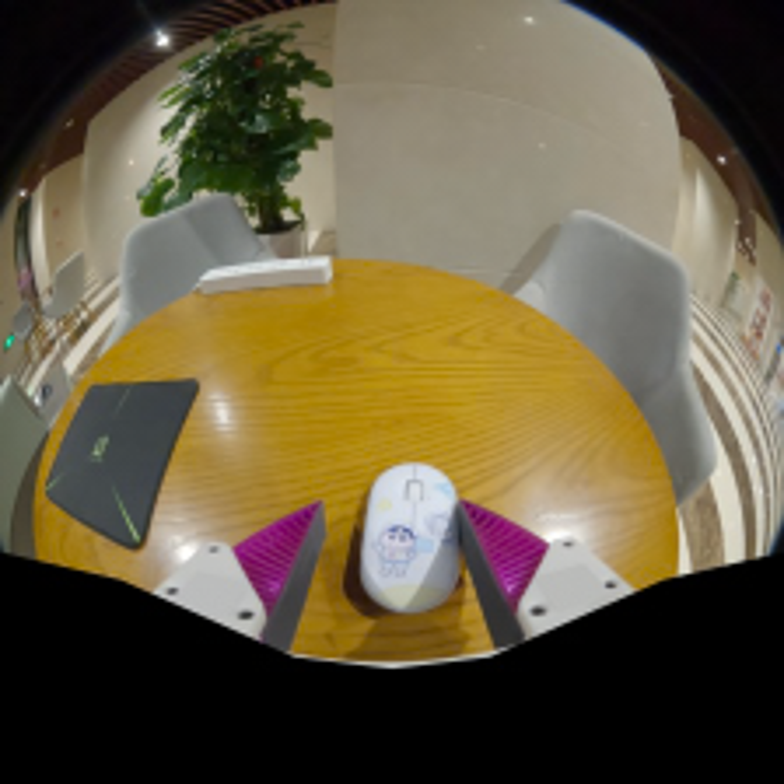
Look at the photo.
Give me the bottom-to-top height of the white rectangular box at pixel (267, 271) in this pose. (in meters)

Roughly 0.029 m.

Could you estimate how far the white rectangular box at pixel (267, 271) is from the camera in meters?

Roughly 0.430 m.

